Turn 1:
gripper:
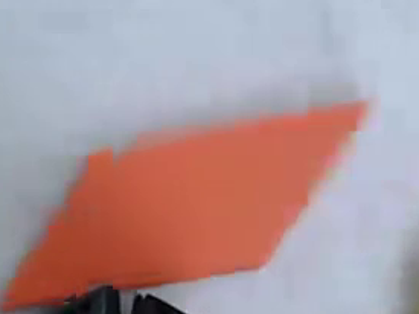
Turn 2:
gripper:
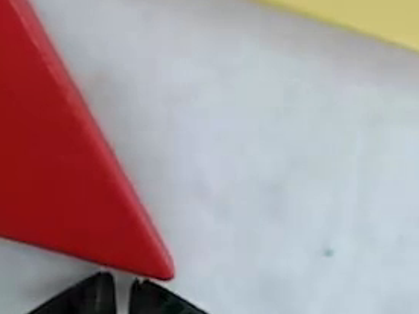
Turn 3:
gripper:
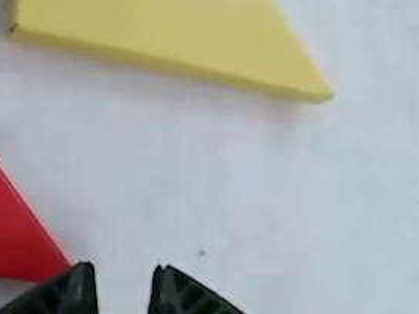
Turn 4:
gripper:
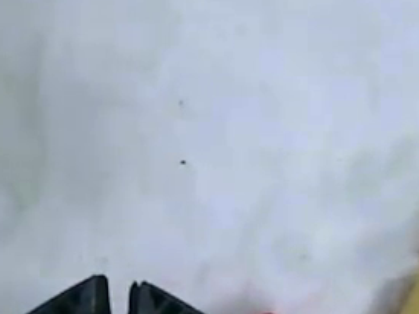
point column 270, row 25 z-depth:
14.5 centimeters
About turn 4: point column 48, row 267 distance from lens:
15.0 centimeters
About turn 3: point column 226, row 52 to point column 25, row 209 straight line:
5.2 centimeters
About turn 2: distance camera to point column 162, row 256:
11.6 centimeters
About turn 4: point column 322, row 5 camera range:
14.5 centimeters
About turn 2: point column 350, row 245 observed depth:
12.8 centimeters
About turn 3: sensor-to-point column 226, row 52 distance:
14.6 centimeters
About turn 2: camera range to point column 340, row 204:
12.5 centimeters
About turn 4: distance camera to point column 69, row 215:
14.8 centimeters
